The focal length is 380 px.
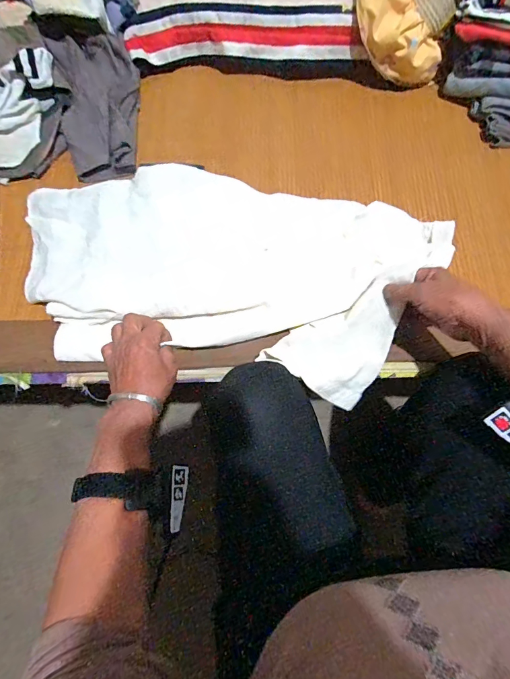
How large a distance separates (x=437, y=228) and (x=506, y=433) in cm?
31.2

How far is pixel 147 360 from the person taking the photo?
410mm

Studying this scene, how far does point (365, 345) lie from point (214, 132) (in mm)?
421

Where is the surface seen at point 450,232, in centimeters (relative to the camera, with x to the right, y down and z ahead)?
(27.6, -15.0, 53.0)

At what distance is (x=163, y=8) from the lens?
0.598m

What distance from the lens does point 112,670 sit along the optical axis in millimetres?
238

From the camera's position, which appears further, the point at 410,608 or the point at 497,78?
the point at 497,78

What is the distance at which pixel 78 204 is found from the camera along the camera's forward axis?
56.3 cm

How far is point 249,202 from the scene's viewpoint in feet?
1.795

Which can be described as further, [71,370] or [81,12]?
[81,12]

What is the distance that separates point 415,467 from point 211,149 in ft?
1.832

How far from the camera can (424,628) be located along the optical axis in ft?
0.753

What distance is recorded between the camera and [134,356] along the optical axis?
416mm

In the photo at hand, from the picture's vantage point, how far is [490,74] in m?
0.574

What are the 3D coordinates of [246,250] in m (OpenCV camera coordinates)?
(-0.012, -0.124, 0.522)

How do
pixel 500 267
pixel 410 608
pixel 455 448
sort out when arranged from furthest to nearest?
pixel 500 267, pixel 455 448, pixel 410 608

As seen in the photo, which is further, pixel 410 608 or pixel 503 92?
pixel 503 92

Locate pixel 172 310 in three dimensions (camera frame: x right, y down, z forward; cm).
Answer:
(-10.5, -3.7, 48.0)

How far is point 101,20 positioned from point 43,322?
500 mm

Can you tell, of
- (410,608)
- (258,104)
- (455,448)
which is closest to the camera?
(410,608)

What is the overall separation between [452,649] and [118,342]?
15.63 inches

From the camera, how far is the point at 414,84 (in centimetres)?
62.6

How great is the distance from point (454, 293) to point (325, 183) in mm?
302
